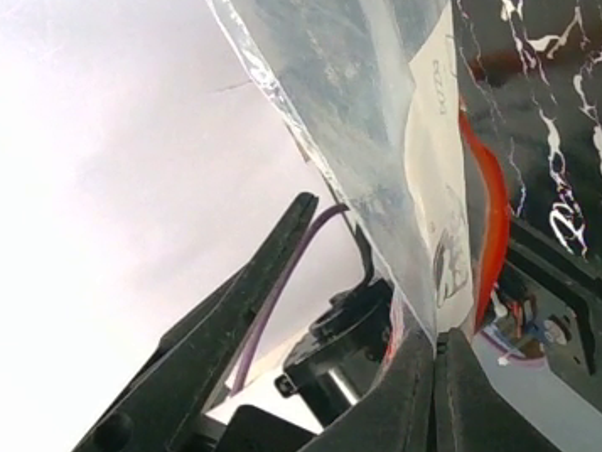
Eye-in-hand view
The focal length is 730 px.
Q: Out of pixel <98, 376> and pixel <494, 341>, which one is the farther away?
[A] pixel <98, 376>
[B] pixel <494, 341>
A: A
Q: Check the photo: how much farther is pixel <63, 437> than pixel <122, 159>?
[A] 4.4 inches
[B] 2.1 inches
[C] 9.3 inches
A: A
Q: Depth reading at pixel <108, 198>?
[A] 27.9 inches
[B] 17.0 inches
A: A
Q: What's the range from the camera to pixel <48, 0>?
[A] 24.2 inches
[B] 2.4 inches
[C] 5.2 inches
[D] 11.3 inches
A: A
Q: How far is pixel <63, 309> from where the picture was taken?
[A] 124.7 inches
[B] 258.2 inches
[C] 29.1 inches
[D] 60.3 inches
A: C
Q: Measure the straight-line distance from pixel <108, 198> to pixel <494, 341>.
[A] 14.6 inches
[B] 6.9 inches
A: A
